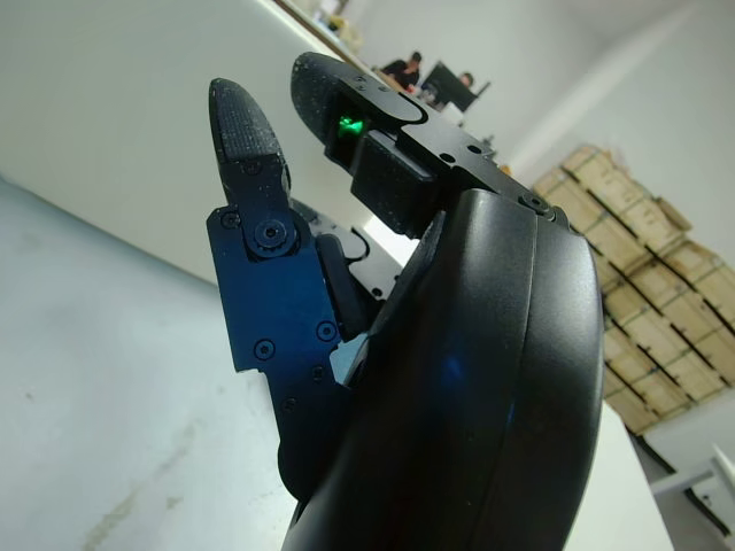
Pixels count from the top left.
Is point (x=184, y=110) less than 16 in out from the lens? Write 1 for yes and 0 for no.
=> 1
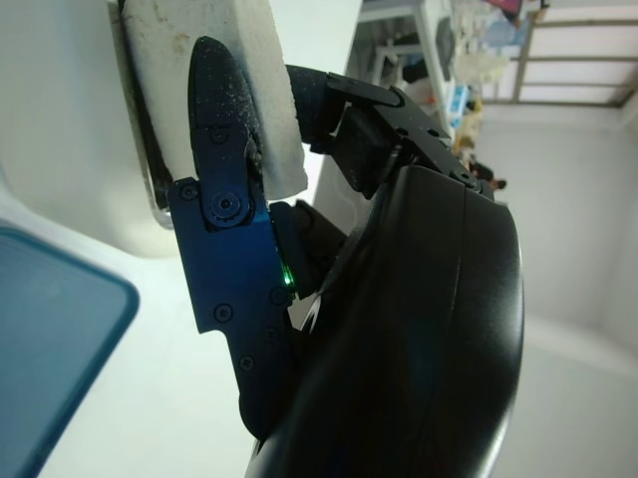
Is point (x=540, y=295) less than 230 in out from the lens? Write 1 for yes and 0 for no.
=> 1
